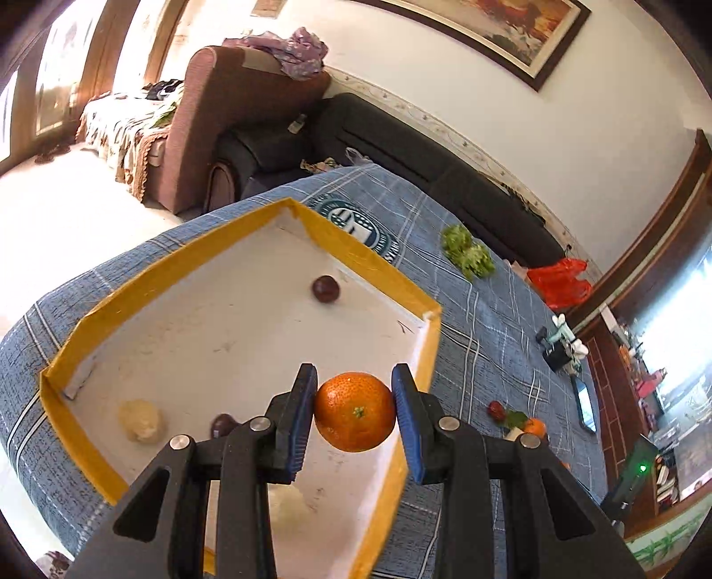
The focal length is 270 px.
> What is the depth value of the point at <278, 84>?
Somewhere near 102.4 centimeters.
> Let me know the depth of the point at <407, 108>.
It's roughly 139.4 centimeters from the lens.
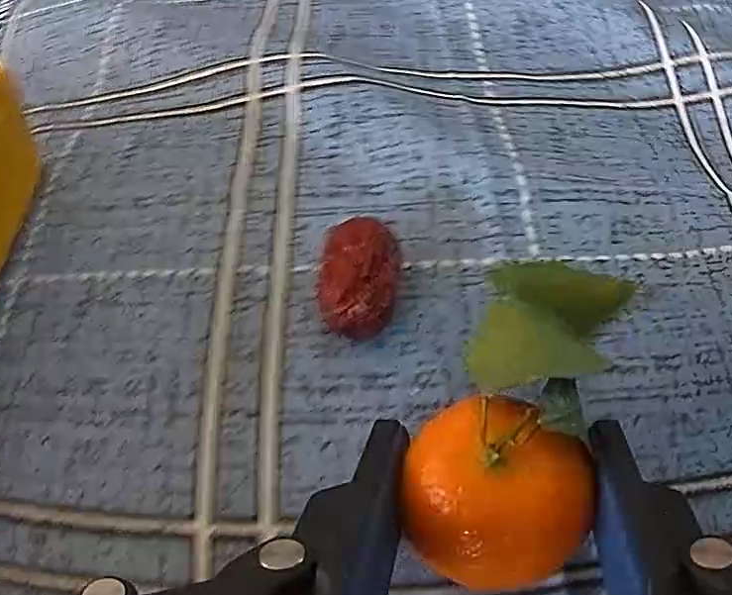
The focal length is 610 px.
> What is the depth value of the point at <472, 69>?
Somewhere near 21.2 centimeters.
> Let me know the depth of the point at <499, 179>.
It's roughly 17.3 centimeters from the lens.
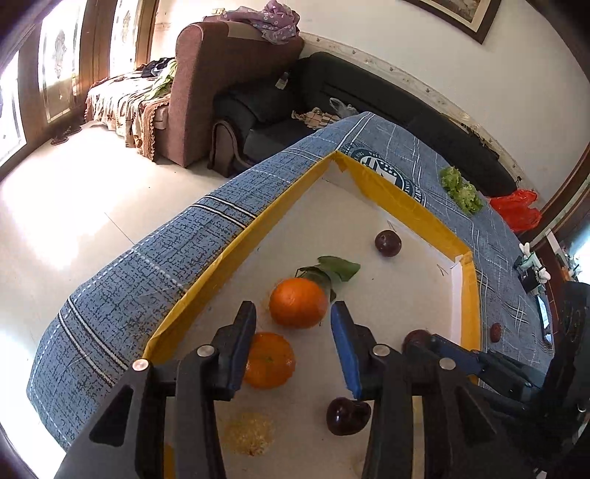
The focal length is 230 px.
> What is the depth value of the point at <178, 144>?
Somewhere near 112.5 centimeters.
> Let me know the depth of the point at <393, 127>.
It's roughly 52.1 centimeters from the lens.
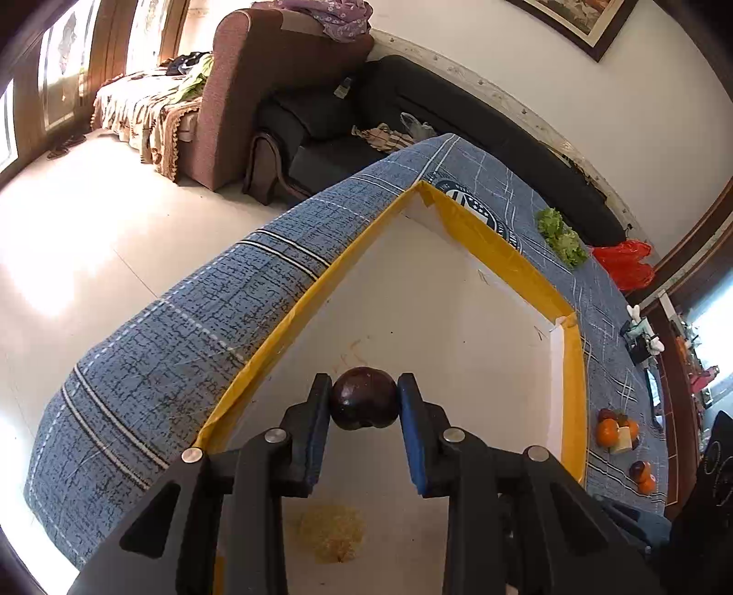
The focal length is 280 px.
> What is the depth value of the point at <329, 549>?
Somewhere near 8.7 centimeters.
> Let me know the depth of the point at <553, 132>.
It's roughly 111.4 centimeters from the lens.
